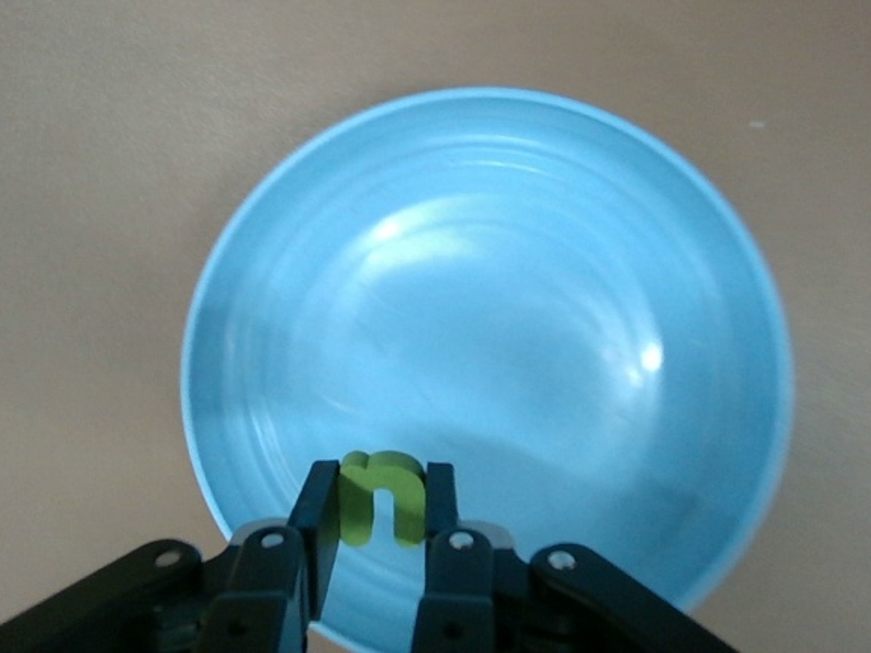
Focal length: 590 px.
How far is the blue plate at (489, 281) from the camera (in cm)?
19.2
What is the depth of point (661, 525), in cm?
20.5
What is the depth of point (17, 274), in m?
0.222
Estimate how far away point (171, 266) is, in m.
0.219
